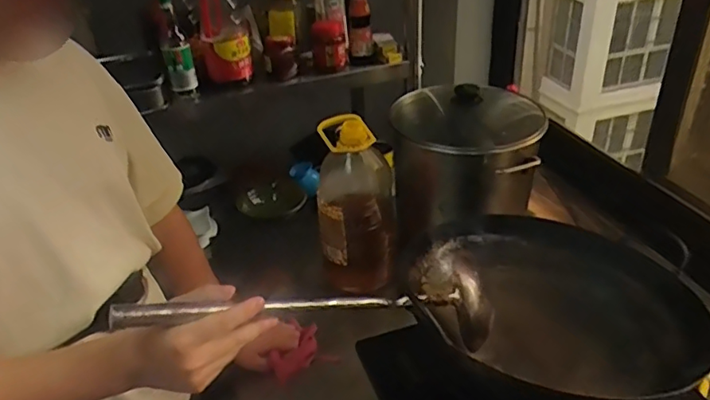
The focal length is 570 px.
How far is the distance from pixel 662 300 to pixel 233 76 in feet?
3.43

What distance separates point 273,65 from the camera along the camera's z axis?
149.6cm

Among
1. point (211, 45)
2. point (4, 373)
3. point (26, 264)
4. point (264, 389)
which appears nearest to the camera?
point (4, 373)

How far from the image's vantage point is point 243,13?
1468mm

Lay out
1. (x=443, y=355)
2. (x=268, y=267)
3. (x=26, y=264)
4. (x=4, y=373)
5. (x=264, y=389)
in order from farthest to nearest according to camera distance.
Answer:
(x=268, y=267) → (x=264, y=389) → (x=443, y=355) → (x=26, y=264) → (x=4, y=373)

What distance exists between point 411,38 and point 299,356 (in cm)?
93.2

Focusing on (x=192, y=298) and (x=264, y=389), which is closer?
(x=192, y=298)

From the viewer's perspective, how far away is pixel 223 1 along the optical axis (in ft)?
4.48

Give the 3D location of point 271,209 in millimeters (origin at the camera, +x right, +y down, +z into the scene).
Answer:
(-256, 31, 1748)

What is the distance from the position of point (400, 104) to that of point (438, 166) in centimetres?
19.5

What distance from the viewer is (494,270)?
0.90 metres

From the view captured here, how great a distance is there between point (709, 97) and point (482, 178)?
1.810 feet

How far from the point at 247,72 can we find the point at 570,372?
40.58 inches

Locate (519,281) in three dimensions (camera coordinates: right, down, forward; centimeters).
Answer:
(25.9, 12.8, 89.3)

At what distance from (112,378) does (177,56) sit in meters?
0.97

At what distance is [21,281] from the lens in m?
0.60

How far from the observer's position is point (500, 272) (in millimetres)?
900

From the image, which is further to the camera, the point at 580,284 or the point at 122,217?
the point at 580,284

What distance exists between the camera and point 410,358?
88.5cm

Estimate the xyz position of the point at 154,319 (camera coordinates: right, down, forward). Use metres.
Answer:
(-0.187, 0.111, 0.530)

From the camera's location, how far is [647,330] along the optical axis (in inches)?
30.24

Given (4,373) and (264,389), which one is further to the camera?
(264,389)

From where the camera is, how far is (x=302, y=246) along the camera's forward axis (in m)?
1.58
